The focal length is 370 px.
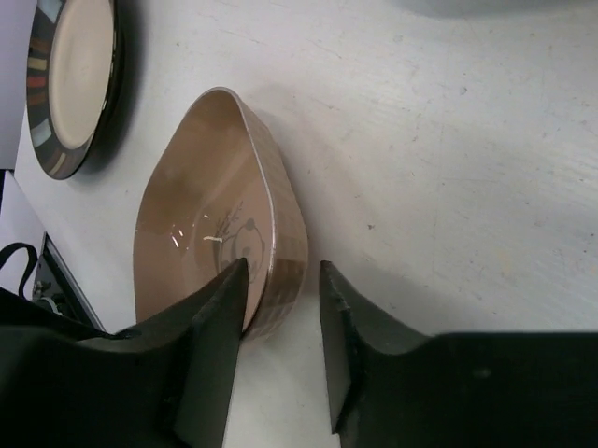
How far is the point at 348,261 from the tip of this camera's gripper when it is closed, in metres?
0.043

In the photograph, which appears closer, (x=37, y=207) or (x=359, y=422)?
(x=359, y=422)

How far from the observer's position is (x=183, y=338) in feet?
0.237

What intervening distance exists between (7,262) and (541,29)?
2.244 ft

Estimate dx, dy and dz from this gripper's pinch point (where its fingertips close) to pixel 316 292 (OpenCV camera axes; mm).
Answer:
(15, 16, 43)

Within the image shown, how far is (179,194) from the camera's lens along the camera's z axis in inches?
9.42

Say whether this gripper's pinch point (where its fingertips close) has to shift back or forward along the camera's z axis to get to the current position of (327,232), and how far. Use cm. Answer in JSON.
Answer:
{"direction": "forward", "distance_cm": 3.8}

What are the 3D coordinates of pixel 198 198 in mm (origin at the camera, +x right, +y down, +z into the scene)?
(-66, -20, 239)

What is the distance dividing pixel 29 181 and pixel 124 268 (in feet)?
0.967

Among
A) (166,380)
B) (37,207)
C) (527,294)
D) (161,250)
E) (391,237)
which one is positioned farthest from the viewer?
(37,207)

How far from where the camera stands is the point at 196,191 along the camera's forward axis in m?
0.237

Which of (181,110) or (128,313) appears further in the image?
(128,313)

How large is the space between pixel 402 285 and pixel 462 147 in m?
0.063

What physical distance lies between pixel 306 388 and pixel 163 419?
0.468ft

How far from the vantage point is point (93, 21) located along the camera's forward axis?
1.127ft

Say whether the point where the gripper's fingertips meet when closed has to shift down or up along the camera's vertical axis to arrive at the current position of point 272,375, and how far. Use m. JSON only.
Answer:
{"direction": "down", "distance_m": 0.068}

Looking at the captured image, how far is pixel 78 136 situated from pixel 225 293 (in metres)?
0.343

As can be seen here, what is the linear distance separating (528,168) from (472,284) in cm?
4.8

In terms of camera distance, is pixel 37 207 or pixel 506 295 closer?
pixel 506 295

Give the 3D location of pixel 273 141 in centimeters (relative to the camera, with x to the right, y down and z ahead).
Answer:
(-1.4, -4.6, 19.3)

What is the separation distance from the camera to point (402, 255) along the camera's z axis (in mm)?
162

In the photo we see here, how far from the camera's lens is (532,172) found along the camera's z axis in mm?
131

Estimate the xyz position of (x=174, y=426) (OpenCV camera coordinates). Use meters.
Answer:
(-0.024, 0.038, 0.070)

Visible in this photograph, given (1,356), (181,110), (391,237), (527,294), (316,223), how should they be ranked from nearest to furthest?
(1,356) < (527,294) < (391,237) < (316,223) < (181,110)

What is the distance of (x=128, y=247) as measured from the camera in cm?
31.9

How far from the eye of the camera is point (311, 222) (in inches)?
7.63

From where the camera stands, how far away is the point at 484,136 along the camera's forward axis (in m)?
0.141
